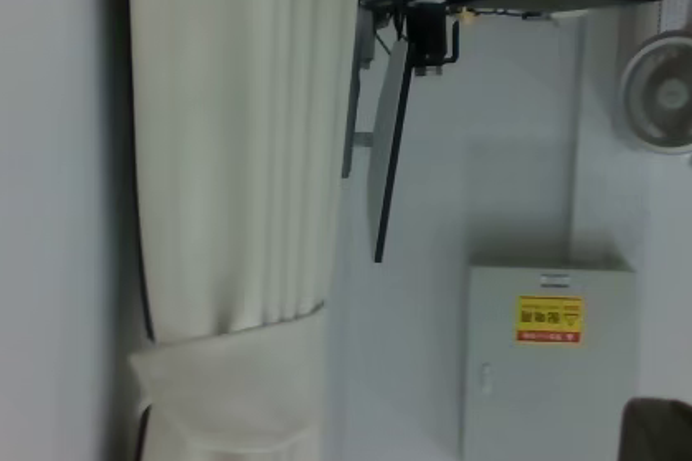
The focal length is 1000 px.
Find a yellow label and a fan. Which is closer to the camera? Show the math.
Yellow label: pixel (549, 318), depth ≈ 431.5 cm
Fan: pixel (676, 95), depth ≈ 281.2 cm
Compare the depths: 281.2 < 431.5
Closer to the camera: fan
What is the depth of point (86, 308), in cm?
87.9
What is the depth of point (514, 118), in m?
4.215
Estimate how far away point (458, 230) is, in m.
4.312
